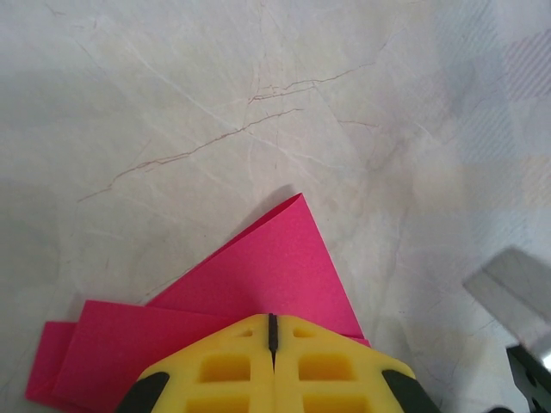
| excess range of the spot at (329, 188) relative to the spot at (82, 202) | 51 mm |
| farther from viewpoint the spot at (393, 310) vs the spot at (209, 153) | the spot at (393, 310) |
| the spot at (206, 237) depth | 88 mm |
